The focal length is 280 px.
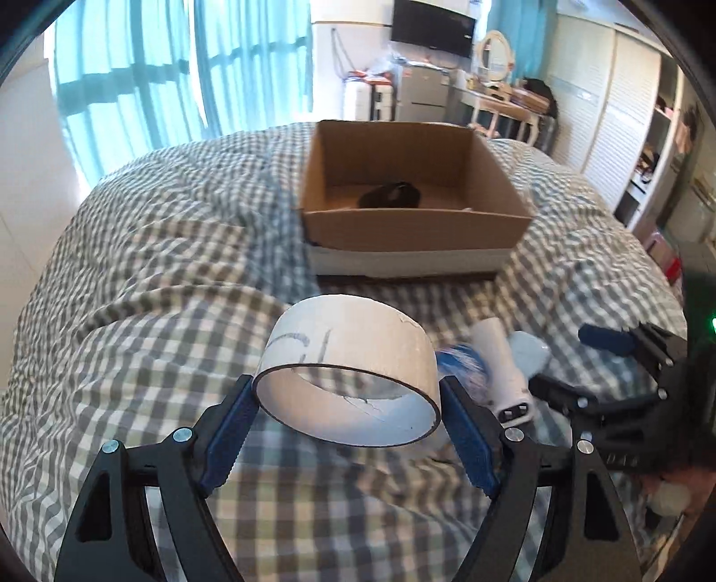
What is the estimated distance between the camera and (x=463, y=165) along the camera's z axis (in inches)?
13.36

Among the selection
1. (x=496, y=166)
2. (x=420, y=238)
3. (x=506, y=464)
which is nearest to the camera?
(x=506, y=464)

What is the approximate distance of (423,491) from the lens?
14.2 centimetres

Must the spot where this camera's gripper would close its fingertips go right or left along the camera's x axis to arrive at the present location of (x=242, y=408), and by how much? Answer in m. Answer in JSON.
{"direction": "left", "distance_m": 0.038}

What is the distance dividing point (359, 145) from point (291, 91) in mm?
2101

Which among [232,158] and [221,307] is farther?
[232,158]

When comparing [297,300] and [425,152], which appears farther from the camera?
[425,152]

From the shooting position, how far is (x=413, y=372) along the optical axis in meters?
0.086

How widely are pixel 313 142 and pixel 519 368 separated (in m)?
0.312

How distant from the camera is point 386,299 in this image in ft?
0.913

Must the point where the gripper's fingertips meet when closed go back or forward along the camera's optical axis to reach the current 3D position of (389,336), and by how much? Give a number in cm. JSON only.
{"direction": "back", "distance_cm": 4.2}

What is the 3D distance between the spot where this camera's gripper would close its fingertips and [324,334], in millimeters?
52

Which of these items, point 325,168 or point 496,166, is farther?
point 325,168

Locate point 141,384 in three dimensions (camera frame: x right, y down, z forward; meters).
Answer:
(-0.124, 0.047, 0.127)

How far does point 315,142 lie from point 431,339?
250 mm

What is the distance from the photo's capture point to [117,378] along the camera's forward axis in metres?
0.126

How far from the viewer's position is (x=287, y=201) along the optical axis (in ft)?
1.158

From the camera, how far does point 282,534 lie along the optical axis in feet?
0.309

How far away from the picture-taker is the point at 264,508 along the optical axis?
0.332 ft

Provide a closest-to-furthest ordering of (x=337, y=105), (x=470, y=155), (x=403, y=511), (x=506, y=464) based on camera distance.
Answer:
(x=506, y=464) → (x=403, y=511) → (x=470, y=155) → (x=337, y=105)

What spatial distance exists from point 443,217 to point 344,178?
0.212 metres

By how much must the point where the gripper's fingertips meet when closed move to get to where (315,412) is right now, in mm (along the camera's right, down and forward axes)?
(-16, 20, 3)

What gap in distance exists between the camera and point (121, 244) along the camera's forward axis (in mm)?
223

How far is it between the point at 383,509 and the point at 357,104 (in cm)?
200.3

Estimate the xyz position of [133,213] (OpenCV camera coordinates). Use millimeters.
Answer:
(-283, -124, 267)

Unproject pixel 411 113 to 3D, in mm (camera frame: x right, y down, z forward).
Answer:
(455, -1381, 1579)

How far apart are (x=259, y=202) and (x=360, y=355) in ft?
1.121
